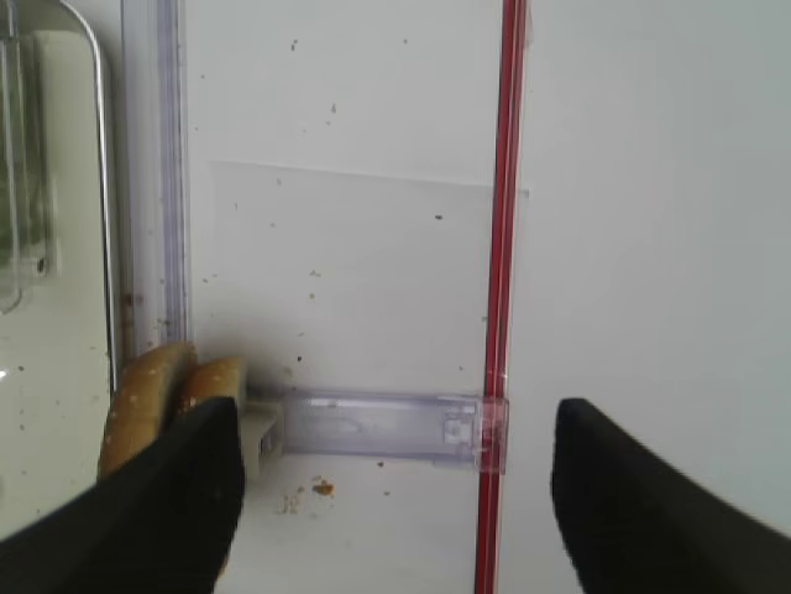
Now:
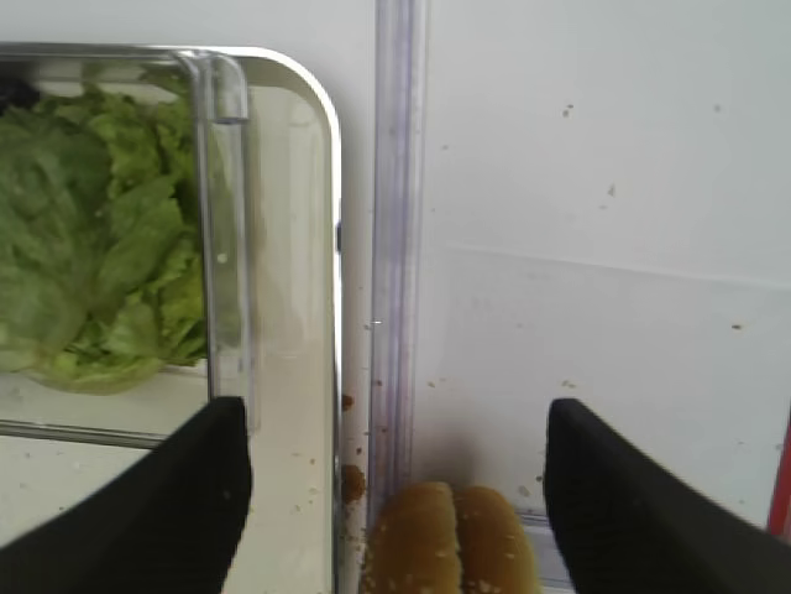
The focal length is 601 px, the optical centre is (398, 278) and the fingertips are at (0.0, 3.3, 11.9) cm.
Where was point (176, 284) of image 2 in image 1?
out of view
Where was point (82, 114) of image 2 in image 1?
out of view
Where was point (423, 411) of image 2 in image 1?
[200, 304]
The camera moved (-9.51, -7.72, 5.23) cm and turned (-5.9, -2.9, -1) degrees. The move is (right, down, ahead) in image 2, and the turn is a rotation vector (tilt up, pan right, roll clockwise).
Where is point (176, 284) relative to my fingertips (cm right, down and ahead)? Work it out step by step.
In image 1: out of view, so can't triangulate
Depth: about 23.2 cm
Right of the camera = (x - centre x) * depth / focal length = (176 - 398) * 23.2 / 601 = -8.6 cm
Down from the camera = (y - centre y) * depth / focal length = (284 - 278) * 23.2 / 601 = 0.2 cm
Offset = (right, down, depth) - fingertips = (-8.6, 0.2, 23.2) - (0.0, 3.3, 11.9) = (-8.6, -3.1, 11.3) cm
Would closing now pinch that exact spot? no
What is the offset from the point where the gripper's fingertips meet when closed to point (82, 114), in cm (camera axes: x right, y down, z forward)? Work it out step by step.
In image 1: out of view, so can't triangulate
Depth: about 22.7 cm
Right of the camera: about -11.8 cm
Down from the camera: about -6.1 cm
Offset = (right, down, depth) - fingertips = (-11.8, -6.1, 22.7) - (0.0, 3.3, 11.9) = (-11.8, -9.4, 10.8) cm
Would closing now pinch that exact spot? no
